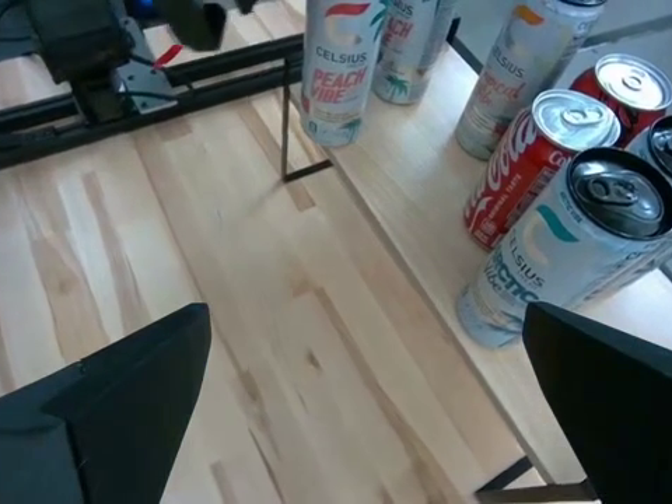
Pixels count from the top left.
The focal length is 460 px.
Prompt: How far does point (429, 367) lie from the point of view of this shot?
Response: 471 millimetres

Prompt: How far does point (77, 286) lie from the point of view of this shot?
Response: 472 millimetres

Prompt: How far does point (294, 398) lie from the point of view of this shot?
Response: 442 millimetres

